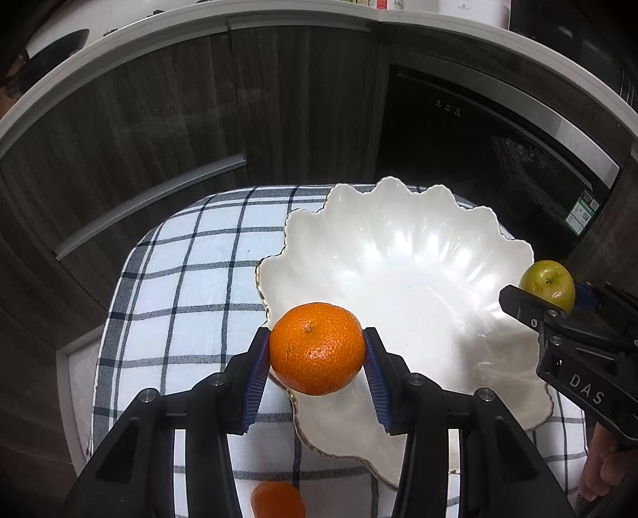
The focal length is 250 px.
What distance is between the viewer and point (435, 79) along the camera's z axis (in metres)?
0.38

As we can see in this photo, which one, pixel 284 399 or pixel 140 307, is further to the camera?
pixel 140 307

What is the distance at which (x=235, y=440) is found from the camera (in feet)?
0.52

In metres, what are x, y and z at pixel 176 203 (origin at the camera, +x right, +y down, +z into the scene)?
(-0.343, -0.167, 0.515)

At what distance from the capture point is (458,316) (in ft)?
0.72

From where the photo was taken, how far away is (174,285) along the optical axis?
241 mm

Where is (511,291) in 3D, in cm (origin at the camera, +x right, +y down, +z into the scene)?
(12.3, 1.3, 11.8)

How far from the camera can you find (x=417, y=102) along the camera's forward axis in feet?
1.53

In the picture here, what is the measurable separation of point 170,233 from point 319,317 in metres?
0.28

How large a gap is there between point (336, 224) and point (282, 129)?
43.0 cm

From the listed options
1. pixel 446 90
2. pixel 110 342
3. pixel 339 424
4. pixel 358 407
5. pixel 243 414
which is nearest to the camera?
pixel 243 414

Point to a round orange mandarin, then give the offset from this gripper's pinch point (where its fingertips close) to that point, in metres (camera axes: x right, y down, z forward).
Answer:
(317, 347), offset (0.001, -0.004, -0.034)

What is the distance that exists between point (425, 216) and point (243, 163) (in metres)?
0.47

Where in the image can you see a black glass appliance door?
[479,159]

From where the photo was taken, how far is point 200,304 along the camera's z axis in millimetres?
230

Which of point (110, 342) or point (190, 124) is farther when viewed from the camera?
point (190, 124)

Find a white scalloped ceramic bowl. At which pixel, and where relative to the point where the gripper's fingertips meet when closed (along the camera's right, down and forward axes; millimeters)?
(418,271), offset (113, -35, 124)

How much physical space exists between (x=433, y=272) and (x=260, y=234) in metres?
0.21

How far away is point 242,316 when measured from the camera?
22.6 cm

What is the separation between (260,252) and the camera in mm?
273
